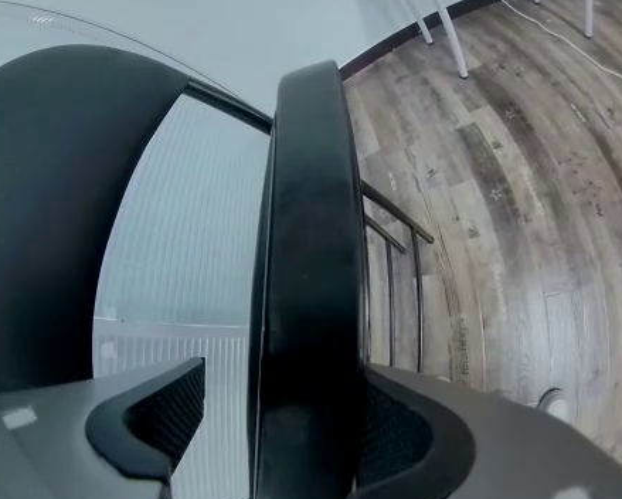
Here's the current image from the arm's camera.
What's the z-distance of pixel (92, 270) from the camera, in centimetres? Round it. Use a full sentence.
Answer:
Pixel (92, 270) has a depth from the camera of 13 cm.
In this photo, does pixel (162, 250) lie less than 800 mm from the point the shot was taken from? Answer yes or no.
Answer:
yes
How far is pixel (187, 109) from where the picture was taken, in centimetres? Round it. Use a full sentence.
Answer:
The camera is separated from pixel (187, 109) by 66 cm.
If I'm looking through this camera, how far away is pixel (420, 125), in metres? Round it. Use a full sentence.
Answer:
Looking through the camera, pixel (420, 125) is about 0.72 m away.
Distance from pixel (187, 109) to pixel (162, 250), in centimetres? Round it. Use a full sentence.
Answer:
The 3D distance between pixel (162, 250) and pixel (187, 109) comes to 58 cm.
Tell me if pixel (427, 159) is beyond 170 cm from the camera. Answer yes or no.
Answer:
no
